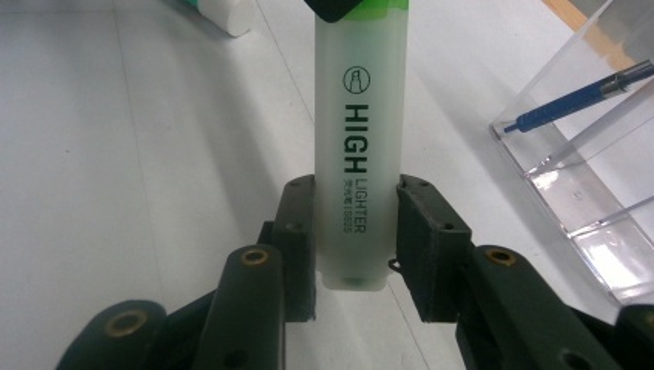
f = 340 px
Report the depth difference of point (162, 219) with respect to point (367, 173). No need to be exact. -> about 59 mm
Report the depth difference of point (88, 142) with respect to point (391, 62). No need to be exact. -> about 73 mm
distance camera point (593, 51)
No need to be exact. -> about 160 mm
How far does point (122, 133) lie from the point of view of this shot? No need to be exact. -> about 164 mm
How far away from the viewer does point (131, 154) sit? No need to be exact. -> about 159 mm
